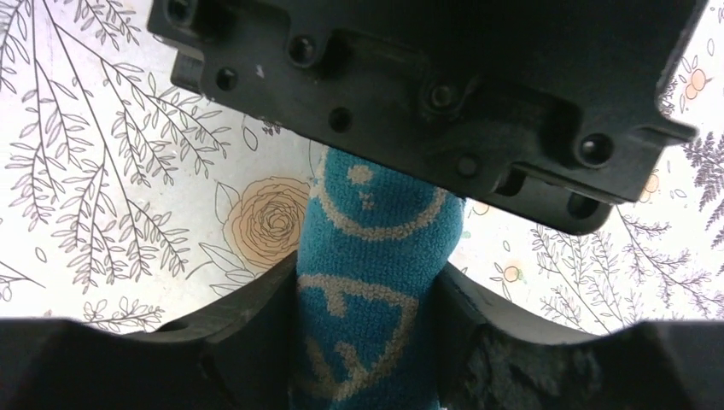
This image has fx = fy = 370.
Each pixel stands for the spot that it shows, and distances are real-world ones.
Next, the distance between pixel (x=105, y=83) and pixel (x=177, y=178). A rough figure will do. Best guess: 4 cm.
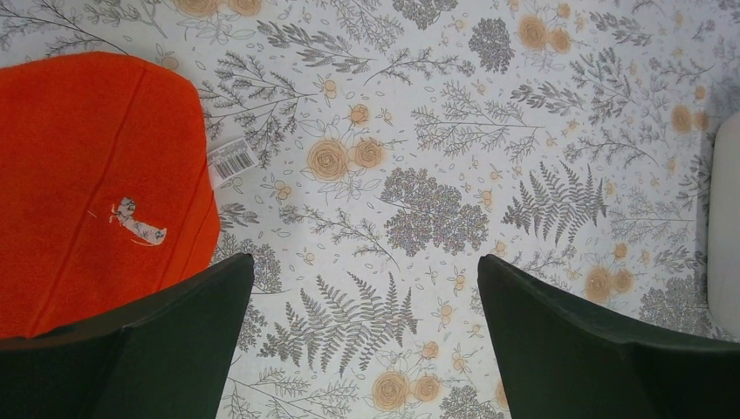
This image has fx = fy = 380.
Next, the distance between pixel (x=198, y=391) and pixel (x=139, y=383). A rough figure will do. Best guess: 3 cm.
